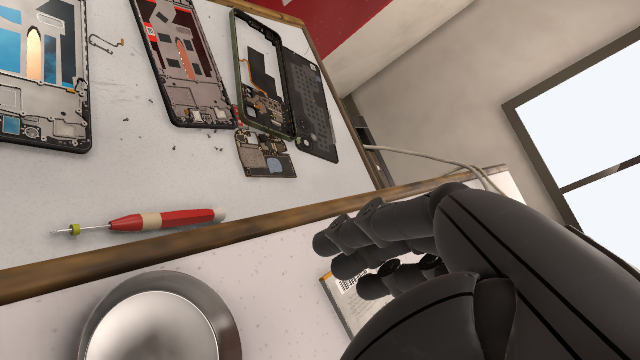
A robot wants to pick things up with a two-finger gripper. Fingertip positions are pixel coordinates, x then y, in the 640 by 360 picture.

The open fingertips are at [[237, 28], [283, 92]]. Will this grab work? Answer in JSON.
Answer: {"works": false, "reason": "slips"}

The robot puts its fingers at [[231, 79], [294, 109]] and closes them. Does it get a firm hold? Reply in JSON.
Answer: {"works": true}

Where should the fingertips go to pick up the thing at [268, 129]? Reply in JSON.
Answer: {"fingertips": [[229, 64], [291, 95]]}

